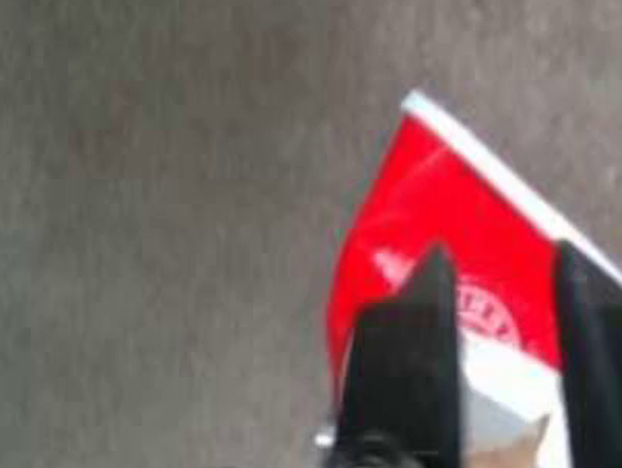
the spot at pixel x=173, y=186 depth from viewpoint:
0.258 m
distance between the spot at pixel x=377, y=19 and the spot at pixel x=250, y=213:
0.067 m
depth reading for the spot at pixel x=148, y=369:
0.249 m
